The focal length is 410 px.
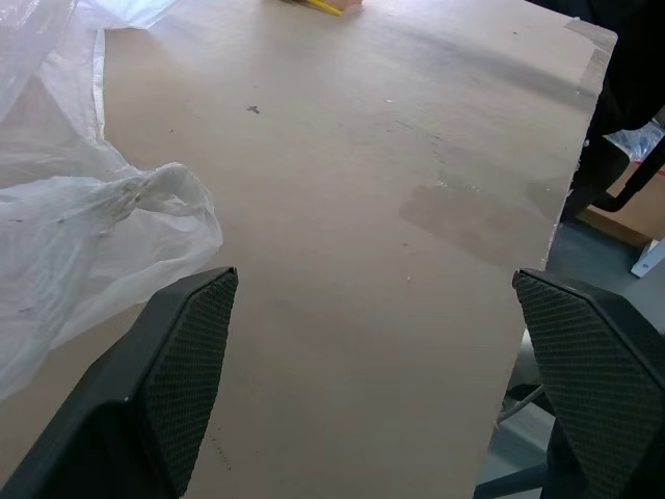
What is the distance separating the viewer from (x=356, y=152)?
214mm

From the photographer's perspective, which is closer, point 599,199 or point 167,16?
point 167,16

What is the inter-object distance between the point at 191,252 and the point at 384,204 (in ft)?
0.324

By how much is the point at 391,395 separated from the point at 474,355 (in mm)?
37

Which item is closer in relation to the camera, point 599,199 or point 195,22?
point 195,22

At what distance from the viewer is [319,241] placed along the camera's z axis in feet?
0.534

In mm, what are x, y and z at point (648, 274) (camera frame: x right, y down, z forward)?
(834, 62, 1060)

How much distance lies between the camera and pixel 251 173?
0.183m

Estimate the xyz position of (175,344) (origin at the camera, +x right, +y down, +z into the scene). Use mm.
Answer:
(-26, 15, 66)

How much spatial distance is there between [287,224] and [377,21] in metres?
0.296

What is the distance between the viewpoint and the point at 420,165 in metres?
0.219

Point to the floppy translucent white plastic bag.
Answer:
[73,239]

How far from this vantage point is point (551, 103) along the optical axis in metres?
0.324

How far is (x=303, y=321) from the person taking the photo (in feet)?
0.434

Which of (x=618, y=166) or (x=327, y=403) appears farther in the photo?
(x=618, y=166)

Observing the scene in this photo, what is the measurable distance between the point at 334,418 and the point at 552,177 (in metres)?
0.205

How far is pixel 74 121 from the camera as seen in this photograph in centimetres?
17.7

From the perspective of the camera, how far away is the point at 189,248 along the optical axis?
0.391 ft
